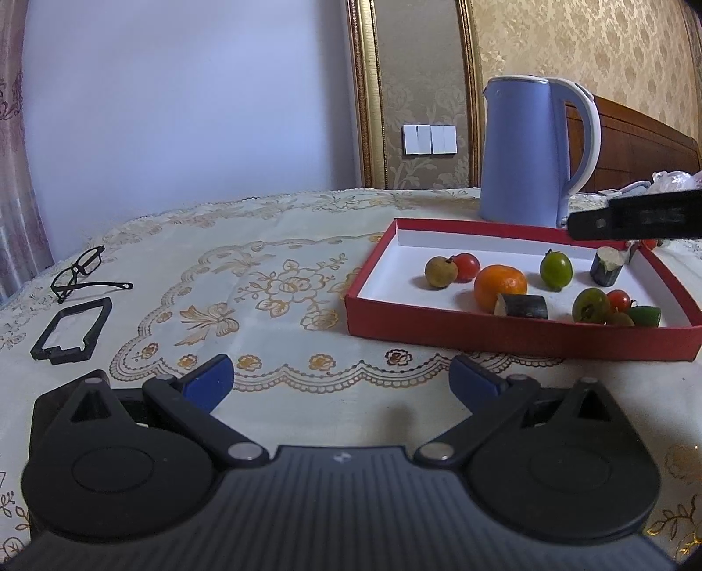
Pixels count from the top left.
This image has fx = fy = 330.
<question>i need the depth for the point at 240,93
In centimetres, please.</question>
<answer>84.8 cm</answer>
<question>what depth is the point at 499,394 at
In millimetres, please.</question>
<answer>94 mm</answer>
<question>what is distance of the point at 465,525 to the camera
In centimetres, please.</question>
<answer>4.0 cm</answer>
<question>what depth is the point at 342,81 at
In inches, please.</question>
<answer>34.6 in</answer>
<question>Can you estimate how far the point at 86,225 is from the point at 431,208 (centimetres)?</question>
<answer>113.7 cm</answer>
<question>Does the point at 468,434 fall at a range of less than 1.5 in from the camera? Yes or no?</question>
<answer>No</answer>
